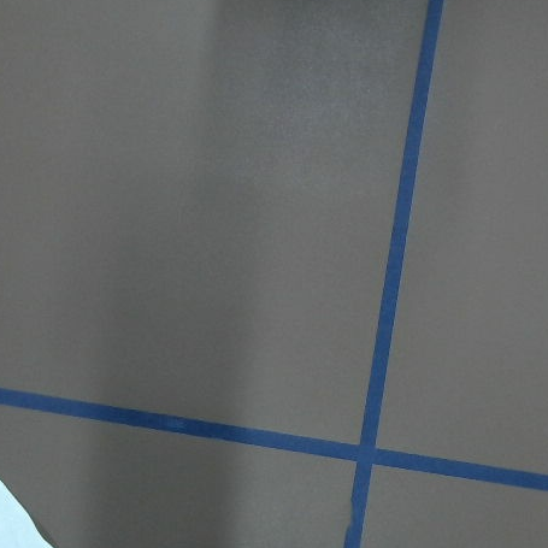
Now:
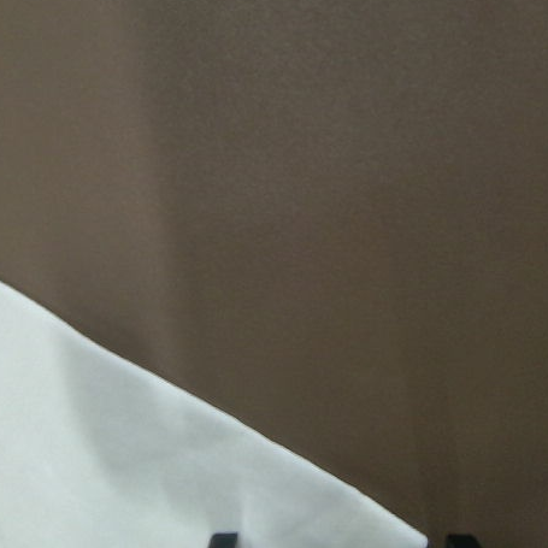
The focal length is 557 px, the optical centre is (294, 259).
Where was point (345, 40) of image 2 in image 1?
[248, 502]
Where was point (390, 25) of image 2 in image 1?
[268, 504]
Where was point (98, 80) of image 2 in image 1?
[139, 479]
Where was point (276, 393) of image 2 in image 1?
out of view
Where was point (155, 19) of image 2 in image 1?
[173, 464]
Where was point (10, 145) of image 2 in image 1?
[89, 492]
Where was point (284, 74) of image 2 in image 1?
[219, 507]
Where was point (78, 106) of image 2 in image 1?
[126, 487]
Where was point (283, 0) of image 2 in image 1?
[229, 477]
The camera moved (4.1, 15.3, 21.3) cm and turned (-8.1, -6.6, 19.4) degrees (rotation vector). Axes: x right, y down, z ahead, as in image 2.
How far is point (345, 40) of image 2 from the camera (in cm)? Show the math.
In image 1: (248, 502)
Lens distortion: small
Corrected for the turn = (248, 502) rotated by (8.1, 6.6, -19.4) degrees = (379, 406)
Disparity in y = 406 - 40 = 366 px
Pixels from centre = 406 - 259 = 147 px
Depth = (focal length * move down - pixels from centre * move ahead) / disparity = (557 * 15.3 - 147 * 21.3) / 366 = (8522.1 - 3131.1) / 366 = 5391 / 366 = 14.7 cm
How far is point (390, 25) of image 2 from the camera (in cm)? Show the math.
In image 1: (268, 504)
Lens distortion: small
Corrected for the turn = (268, 504) rotated by (8.1, 6.6, -19.4) degrees = (398, 402)
Disparity in y = 402 - 25 = 377 px
Pixels from centre = 402 - 259 = 143 px
Depth = (focal length * move down - pixels from centre * move ahead) / disparity = (557 * 15.3 - 143 * 21.3) / 377 = (8522.1 - 3045.9) / 377 = 5476.2 / 377 = 14.5 cm
